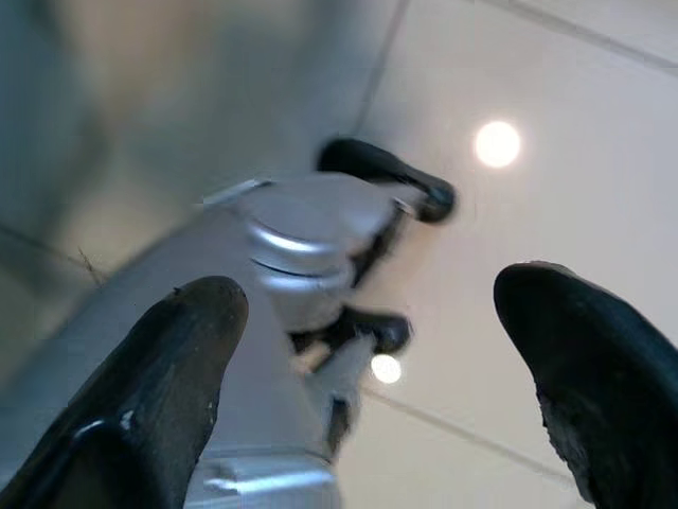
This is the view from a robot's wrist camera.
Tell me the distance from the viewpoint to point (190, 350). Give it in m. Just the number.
0.073
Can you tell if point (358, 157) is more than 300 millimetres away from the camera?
Yes.
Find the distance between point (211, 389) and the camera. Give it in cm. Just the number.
8.5
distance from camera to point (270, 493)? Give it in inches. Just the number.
5.0
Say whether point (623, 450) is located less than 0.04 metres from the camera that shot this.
No.
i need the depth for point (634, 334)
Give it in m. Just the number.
0.066
